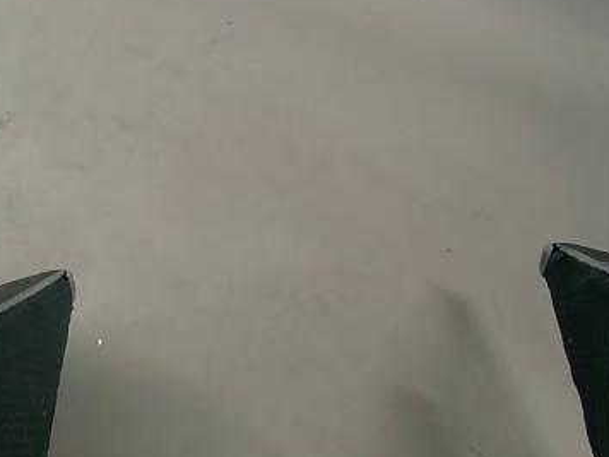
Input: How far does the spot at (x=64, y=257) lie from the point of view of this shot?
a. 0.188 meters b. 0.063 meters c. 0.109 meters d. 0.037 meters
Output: c.
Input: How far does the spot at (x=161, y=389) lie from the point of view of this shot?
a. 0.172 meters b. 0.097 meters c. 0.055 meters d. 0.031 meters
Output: b.
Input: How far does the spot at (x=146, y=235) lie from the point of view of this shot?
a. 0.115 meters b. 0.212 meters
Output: a.
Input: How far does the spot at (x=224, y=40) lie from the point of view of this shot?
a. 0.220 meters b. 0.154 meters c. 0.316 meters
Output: b.
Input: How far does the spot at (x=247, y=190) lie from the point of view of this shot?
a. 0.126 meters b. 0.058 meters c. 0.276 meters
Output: a.
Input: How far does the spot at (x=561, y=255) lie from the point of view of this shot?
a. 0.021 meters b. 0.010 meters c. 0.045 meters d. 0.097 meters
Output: d.
